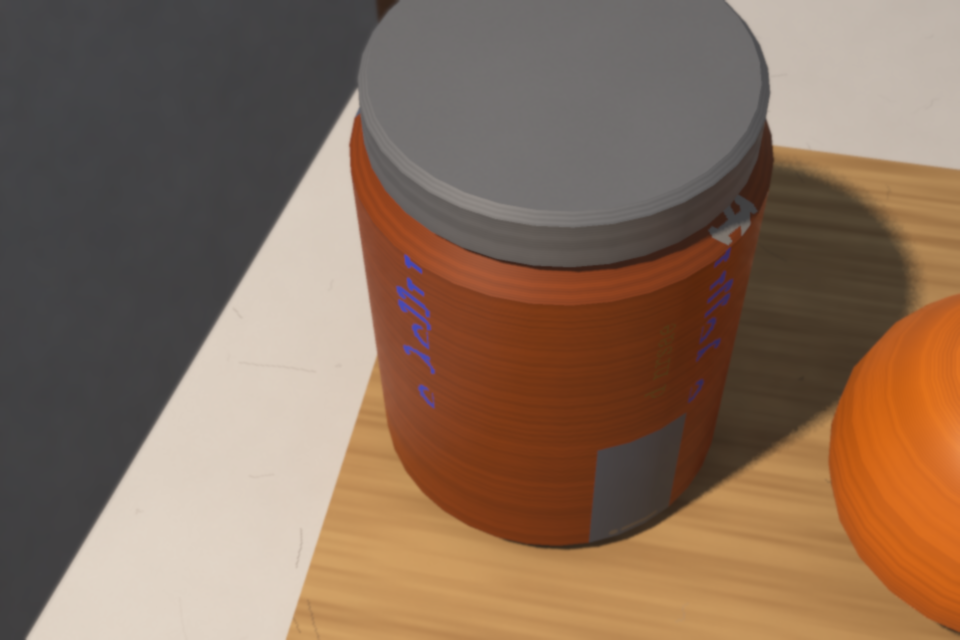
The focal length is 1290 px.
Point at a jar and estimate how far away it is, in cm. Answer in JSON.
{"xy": [558, 248], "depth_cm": 23.3}
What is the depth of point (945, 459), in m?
0.262
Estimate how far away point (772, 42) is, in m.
0.436
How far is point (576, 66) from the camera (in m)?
0.250
